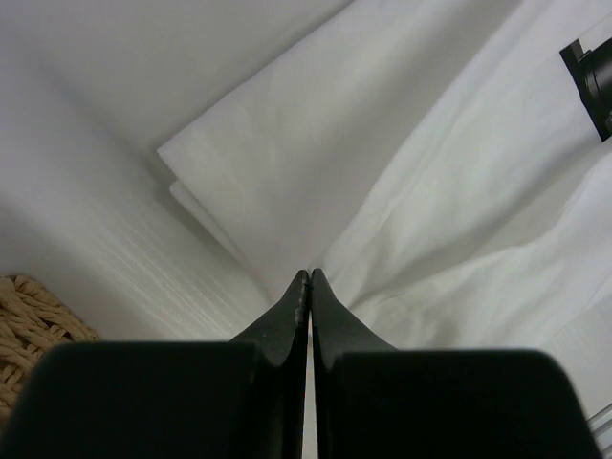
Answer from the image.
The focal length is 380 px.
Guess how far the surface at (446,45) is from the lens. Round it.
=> 18 cm, roughly.
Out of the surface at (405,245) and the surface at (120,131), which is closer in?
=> The surface at (120,131) is closer.
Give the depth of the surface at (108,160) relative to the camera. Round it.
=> Maybe 17 cm.
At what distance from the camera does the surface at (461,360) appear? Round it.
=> I'd estimate 3 cm.
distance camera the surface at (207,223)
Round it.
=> Maybe 19 cm.
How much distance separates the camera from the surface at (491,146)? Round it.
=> Its depth is about 19 cm.
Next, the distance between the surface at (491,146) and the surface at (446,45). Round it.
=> They're about 6 cm apart.
